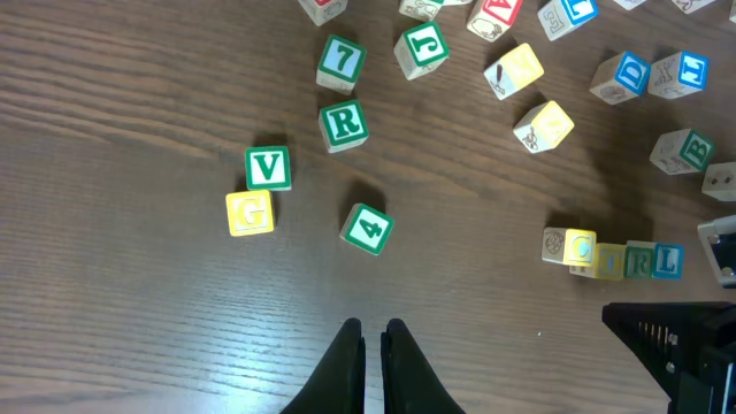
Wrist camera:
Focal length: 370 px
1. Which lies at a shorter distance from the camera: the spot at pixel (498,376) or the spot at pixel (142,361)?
The spot at pixel (142,361), it seems.
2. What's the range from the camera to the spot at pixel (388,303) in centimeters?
The camera is 31.3 cm from the spot at pixel (388,303).
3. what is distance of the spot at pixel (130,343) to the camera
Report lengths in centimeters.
It's 27.6 cm away.
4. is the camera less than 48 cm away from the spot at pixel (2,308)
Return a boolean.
True
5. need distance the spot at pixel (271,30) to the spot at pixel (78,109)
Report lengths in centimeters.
Looks like 15.5 cm.
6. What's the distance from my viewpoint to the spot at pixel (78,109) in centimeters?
Around 27.2 cm.
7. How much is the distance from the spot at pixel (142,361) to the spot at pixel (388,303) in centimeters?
Just about 19.3 cm.
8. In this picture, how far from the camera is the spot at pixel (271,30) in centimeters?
The spot at pixel (271,30) sits about 29.9 cm away.
